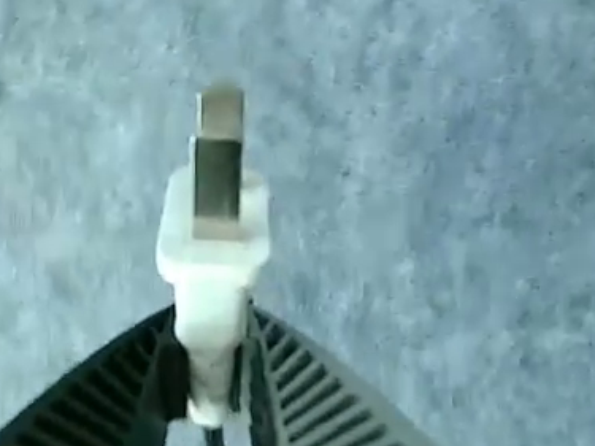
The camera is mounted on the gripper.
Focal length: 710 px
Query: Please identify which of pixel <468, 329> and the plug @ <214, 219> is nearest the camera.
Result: The plug @ <214, 219> is closer.
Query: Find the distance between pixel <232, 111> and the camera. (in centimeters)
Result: The camera is 10.3 centimeters from pixel <232, 111>.
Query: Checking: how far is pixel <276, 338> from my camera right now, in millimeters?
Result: 120 millimeters.
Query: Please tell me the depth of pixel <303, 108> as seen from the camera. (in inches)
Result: Its depth is about 6.9 inches.
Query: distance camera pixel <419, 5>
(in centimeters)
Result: It's 16.6 centimeters away.
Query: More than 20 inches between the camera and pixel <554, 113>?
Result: no
